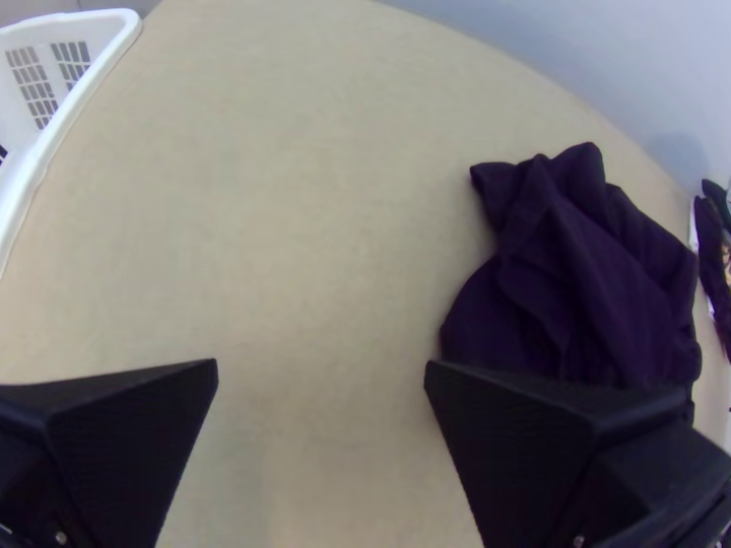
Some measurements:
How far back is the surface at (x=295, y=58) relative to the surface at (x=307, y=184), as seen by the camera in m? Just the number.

0.040

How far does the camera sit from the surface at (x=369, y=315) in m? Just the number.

0.233

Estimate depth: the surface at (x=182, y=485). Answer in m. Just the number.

0.167

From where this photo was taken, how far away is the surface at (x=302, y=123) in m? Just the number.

0.266

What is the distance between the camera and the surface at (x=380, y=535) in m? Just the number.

0.191

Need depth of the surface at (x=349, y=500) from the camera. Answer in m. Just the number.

0.193

